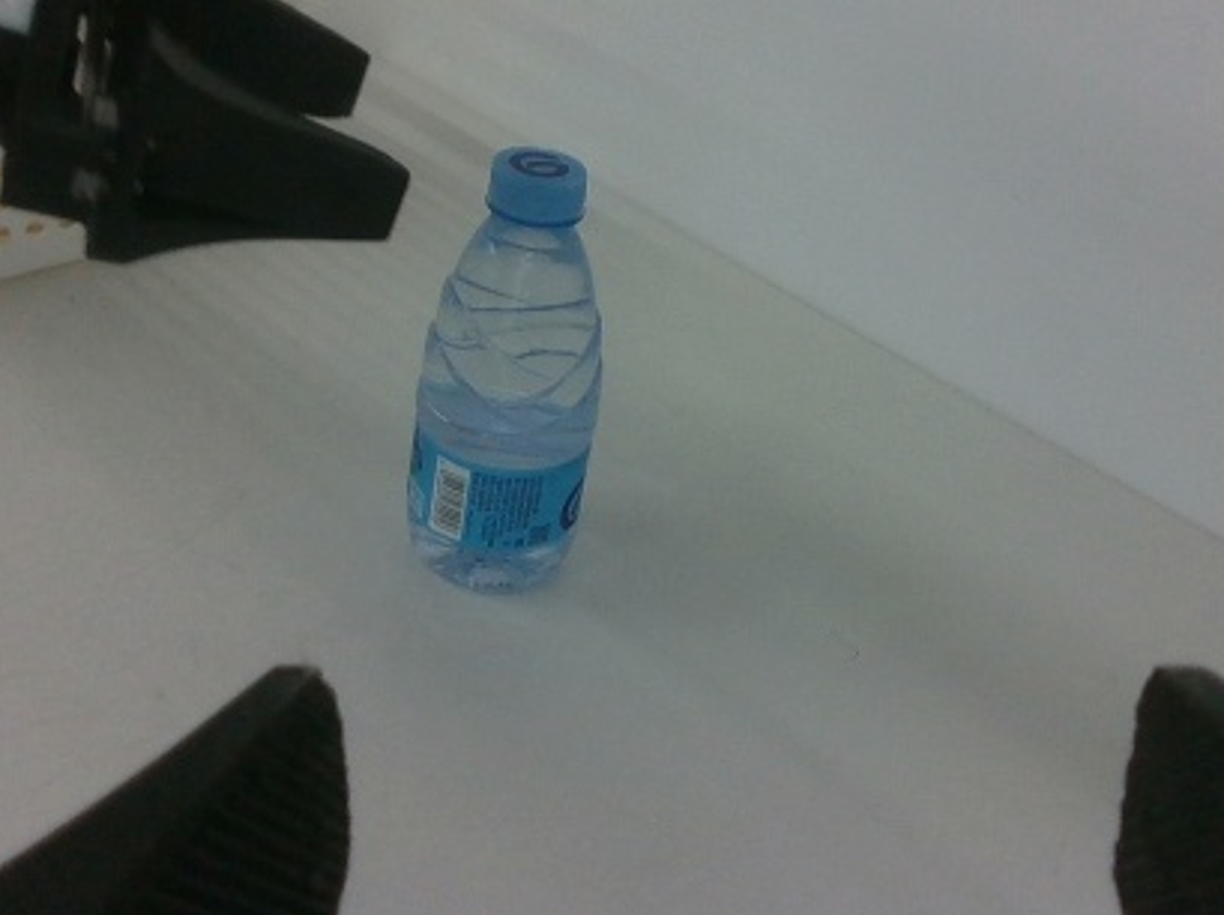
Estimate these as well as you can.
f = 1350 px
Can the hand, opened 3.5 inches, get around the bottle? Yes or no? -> yes
